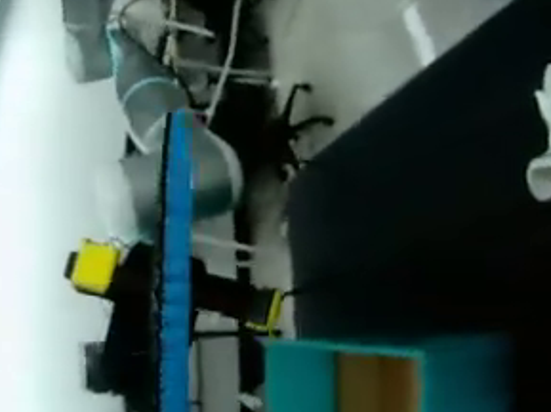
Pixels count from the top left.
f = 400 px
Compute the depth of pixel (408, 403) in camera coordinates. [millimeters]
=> 536 mm
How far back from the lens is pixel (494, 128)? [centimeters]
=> 45.0 cm
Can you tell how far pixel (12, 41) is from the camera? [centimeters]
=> 309.6 cm
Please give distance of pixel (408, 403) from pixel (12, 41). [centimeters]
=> 418.0 cm
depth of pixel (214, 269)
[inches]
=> 127.6 in
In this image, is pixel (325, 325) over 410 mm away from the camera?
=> yep
